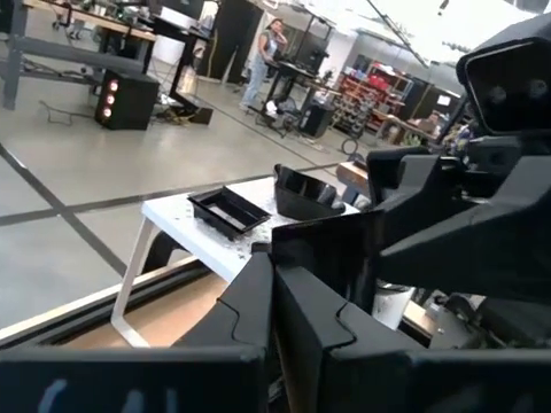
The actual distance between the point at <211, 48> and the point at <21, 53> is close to 2.47 m.
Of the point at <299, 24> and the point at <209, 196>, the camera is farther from the point at <299, 24>.
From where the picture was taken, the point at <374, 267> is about 0.14 m away.
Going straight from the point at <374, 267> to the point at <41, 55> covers 3.42 m.
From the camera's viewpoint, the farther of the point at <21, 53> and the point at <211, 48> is the point at <211, 48>.
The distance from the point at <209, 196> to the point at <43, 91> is 3.76 m.
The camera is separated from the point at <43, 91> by 3.27 m.
